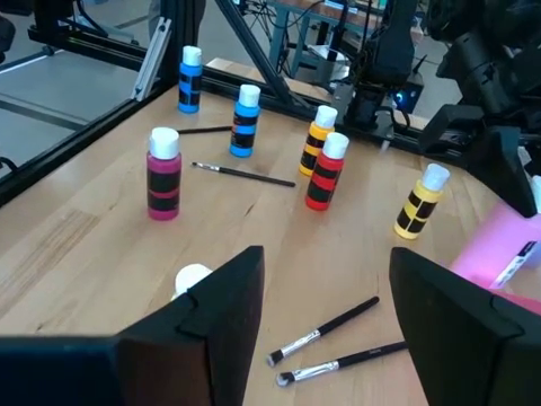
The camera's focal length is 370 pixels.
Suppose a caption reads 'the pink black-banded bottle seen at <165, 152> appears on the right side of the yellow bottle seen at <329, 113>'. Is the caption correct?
no
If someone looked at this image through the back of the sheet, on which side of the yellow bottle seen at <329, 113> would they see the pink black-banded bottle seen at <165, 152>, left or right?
right
